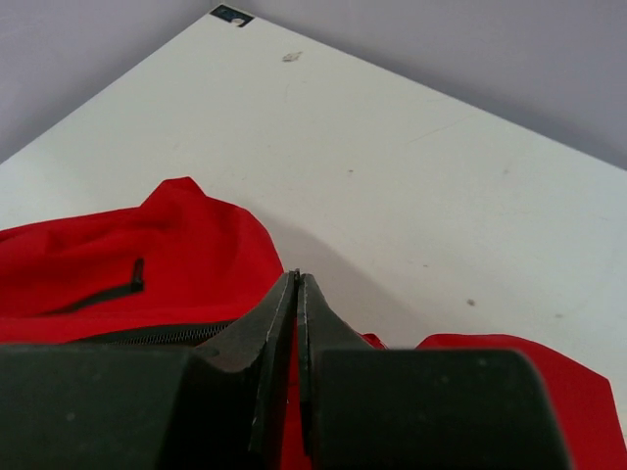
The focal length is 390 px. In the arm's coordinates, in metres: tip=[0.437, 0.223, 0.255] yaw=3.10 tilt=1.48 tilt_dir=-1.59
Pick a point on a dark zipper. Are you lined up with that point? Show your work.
Dark zipper: pixel (135, 286)
Going straight down, the gripper lands at: (359, 404)
Gap right in the picture: about -0.190 m
Gap up in the picture: about 0.090 m
Picture right, in the arm's axes = (cos(yaw), sin(yaw)) = (cos(3.10), sin(3.10)) = (-0.999, 0.042)
Picture up, in the arm's axes = (-sin(yaw), cos(yaw)) = (-0.042, -0.999)
Move = gap right * picture right + gap up * picture up = -0.190 * (-0.999, 0.042) + 0.090 * (-0.042, -0.999) = (0.186, -0.098) m
Goal = tip + move = (0.437, 0.223) + (0.186, -0.098) = (0.623, 0.125) m
Distance to move = sqrt(0.186^2 + (-0.098)^2) = 0.210 m
Lined up (within 0.02 m)? 0.210 >= 0.02, so no
